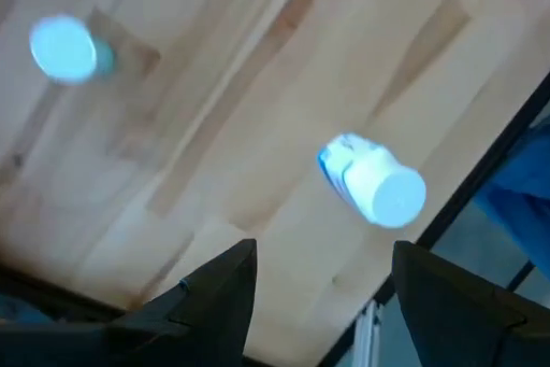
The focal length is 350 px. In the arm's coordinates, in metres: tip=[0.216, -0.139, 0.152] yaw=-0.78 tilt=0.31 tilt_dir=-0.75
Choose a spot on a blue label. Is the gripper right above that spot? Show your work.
Blue label: pixel (339, 158)
Going straight down, the gripper lands at: (244, 150)
Error right in the image ≈ 0.062 m
Error up in the image ≈ -0.002 m
Image right, in the arm's axes = (cos(yaw), sin(yaw)) = (cos(-0.78), sin(-0.78)) = (0.711, -0.703)
Image up, in the arm's axes = (-sin(yaw), cos(yaw)) = (0.703, 0.711)
Move = error right × image right + error up × image up = 0.062 × (0.711, -0.703) + (-0.002) × (0.703, 0.711) = (0.043, -0.045) m
New position = tip + move = (0.216, -0.139) + (0.043, -0.045) = (0.259, -0.184) m
Distance to move = √(0.043² + (-0.045)²) = 0.062 m
Lined up (within 0.02 m)? 0.062 ≥ 0.02, so no
